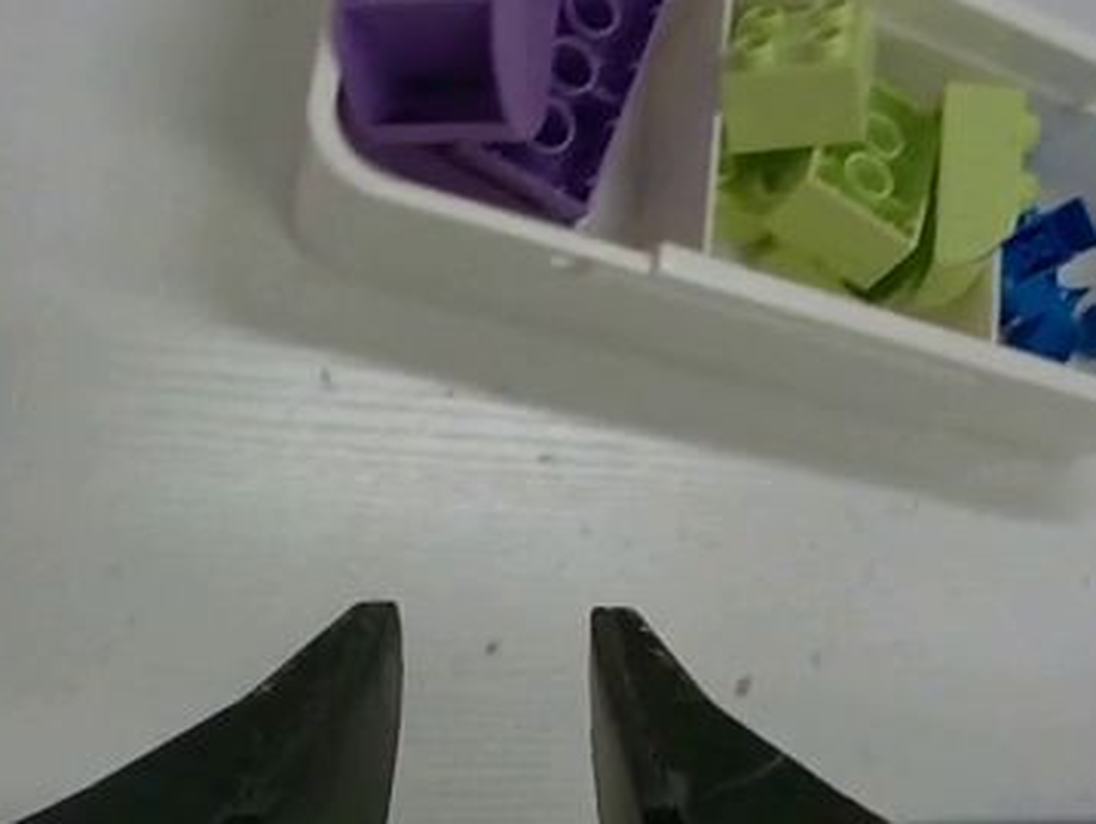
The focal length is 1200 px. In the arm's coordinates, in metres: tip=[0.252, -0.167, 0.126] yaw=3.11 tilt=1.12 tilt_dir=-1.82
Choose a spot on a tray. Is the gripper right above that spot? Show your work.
Tray: pixel (491, 271)
Spot straight below the gripper: (299, 675)
Error right in the image ≈ 0.031 m
Error up in the image ≈ 0.086 m
Image right, in the arm's axes = (cos(yaw), sin(yaw)) = (cos(3.11), sin(3.11)) = (-1.000, 0.032)
Image up, in the arm's axes = (-sin(yaw), cos(yaw)) = (-0.032, -1.000)
Move = error right · image right + error up · image up = 0.031 · (-1.000, 0.032) + 0.086 · (-0.032, -1.000) = (-0.034, -0.085) m
New position = tip + move = (0.252, -0.167) + (-0.034, -0.085) = (0.218, -0.252) m
Length of the move = √((-0.034)² + (-0.085)²) = 0.092 m
Lined up (within 0.02 m)? 0.092 ≥ 0.02, so no
